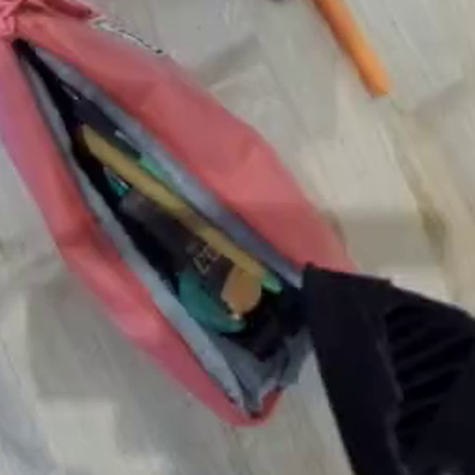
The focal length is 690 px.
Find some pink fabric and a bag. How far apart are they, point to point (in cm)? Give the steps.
Pink fabric: pixel (214, 145), depth ≈ 29.0 cm
Bag: pixel (190, 231), depth ≈ 32.9 cm
Difference in the image plane ≈ 3.7 cm
Depth difference = 32.9 − 29.0 = 3.9 cm
Straight-line distance = √(difference in the image plane² + depth difference²) = √(3.7² + 3.9²) = 5.4 cm
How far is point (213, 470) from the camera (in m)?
0.373
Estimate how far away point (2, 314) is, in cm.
37.3
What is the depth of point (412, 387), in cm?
15.5
